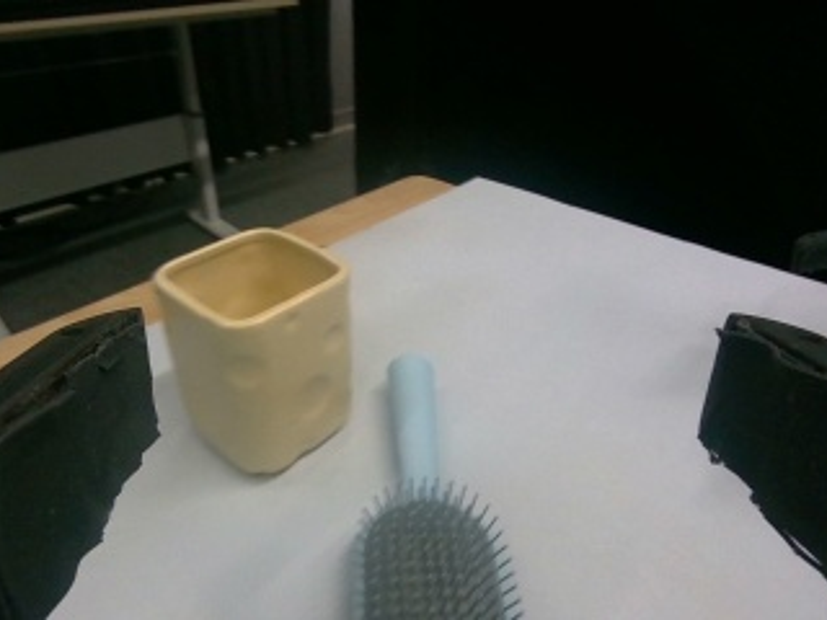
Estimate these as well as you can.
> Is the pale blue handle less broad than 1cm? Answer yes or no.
no
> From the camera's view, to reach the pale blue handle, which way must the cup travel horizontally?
right
